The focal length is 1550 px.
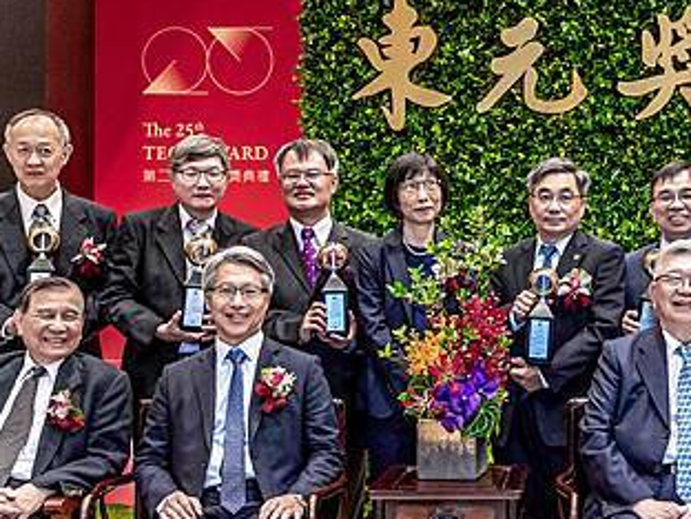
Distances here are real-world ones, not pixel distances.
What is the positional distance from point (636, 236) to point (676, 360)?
10.0 ft

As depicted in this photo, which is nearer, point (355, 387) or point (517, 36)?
point (355, 387)

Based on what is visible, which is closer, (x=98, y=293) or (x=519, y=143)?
(x=98, y=293)

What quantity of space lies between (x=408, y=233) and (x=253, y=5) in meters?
3.86

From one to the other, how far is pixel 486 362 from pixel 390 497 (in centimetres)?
49

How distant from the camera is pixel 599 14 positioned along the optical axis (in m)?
7.50

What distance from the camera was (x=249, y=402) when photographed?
14.9ft

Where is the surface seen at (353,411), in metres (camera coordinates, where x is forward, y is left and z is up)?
(5.26, -0.03, -0.51)

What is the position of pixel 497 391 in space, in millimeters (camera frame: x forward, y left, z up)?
(4477, -439, -382)

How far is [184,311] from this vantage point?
5.07 m

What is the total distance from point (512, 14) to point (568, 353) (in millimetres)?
2972

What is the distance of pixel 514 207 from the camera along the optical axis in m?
7.55

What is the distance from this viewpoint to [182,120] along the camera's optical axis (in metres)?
8.63

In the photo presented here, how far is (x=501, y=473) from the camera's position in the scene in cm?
462

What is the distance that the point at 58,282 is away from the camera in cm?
470

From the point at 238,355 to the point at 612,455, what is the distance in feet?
3.70

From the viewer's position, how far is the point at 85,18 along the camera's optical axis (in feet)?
27.6

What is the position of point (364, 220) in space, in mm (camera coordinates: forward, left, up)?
(7645, -93, 190)

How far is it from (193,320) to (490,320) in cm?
107

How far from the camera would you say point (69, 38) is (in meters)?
8.11

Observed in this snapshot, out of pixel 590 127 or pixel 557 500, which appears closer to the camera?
pixel 557 500
